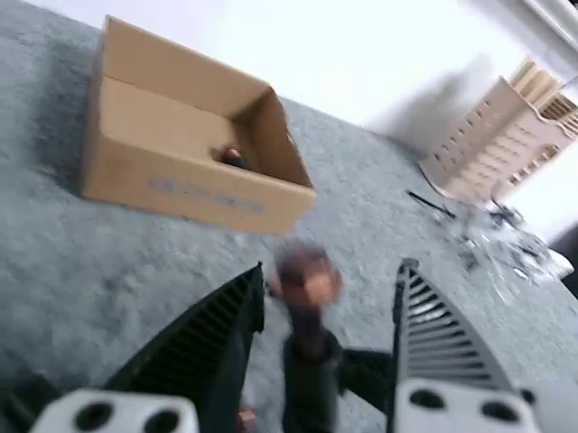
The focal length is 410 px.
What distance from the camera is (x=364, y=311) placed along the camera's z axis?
31.5 centimetres

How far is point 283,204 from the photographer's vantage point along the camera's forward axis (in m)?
0.295

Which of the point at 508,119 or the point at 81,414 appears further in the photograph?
the point at 508,119

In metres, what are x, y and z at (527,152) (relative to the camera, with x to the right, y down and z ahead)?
(0.316, -0.086, 0.541)

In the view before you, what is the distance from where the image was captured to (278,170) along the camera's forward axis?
1.143ft

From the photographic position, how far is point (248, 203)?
28.5cm

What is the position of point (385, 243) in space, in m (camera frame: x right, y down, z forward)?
(0.096, 0.026, 0.404)

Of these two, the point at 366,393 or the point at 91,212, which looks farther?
the point at 91,212

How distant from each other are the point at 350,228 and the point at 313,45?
0.748 ft

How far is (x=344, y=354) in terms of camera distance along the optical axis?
13.9 cm

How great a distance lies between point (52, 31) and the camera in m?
0.348

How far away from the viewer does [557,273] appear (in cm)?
55.2

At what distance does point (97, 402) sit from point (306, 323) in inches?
2.15

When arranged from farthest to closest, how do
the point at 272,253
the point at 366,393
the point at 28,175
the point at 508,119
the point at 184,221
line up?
1. the point at 508,119
2. the point at 272,253
3. the point at 184,221
4. the point at 28,175
5. the point at 366,393

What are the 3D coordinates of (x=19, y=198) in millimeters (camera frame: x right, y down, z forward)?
(-149, -11, 226)

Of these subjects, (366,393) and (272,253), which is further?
(272,253)

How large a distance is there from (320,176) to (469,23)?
29.6 cm

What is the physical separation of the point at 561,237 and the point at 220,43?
39.21 inches

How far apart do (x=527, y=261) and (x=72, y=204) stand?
20.99 inches

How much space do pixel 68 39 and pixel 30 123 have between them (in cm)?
12.7

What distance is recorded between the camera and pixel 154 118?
338 mm

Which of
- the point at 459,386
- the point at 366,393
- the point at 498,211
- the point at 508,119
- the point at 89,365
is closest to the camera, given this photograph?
the point at 459,386

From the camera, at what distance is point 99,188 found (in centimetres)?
24.4
